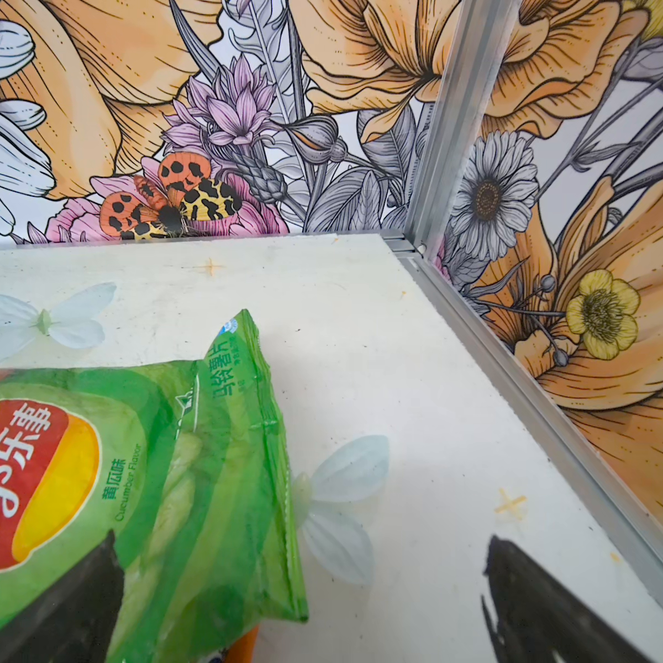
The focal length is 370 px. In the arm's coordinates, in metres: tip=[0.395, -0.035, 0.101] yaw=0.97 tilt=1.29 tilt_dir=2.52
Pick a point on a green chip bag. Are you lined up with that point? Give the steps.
Green chip bag: pixel (2, 466)
Where the gripper would land if it went straight down: (294, 594)
Gap right in the picture ≈ -0.129 m
Gap up in the picture ≈ 0.056 m
Picture right, in the arm's axes = (cos(yaw), sin(yaw)) = (cos(0.97), sin(0.97)) = (0.565, 0.825)
Picture up, in the arm's axes = (-sin(yaw), cos(yaw)) = (-0.825, 0.565)
Move = gap right × picture right + gap up × picture up = -0.129 × (0.565, 0.825) + 0.056 × (-0.825, 0.565) = (-0.119, -0.075) m
Goal = tip + move = (0.395, -0.035) + (-0.119, -0.075) = (0.276, -0.110) m
Distance to move = √((-0.119)² + (-0.075)²) = 0.141 m
Lined up (within 0.02 m)? 0.141 ≥ 0.02, so no
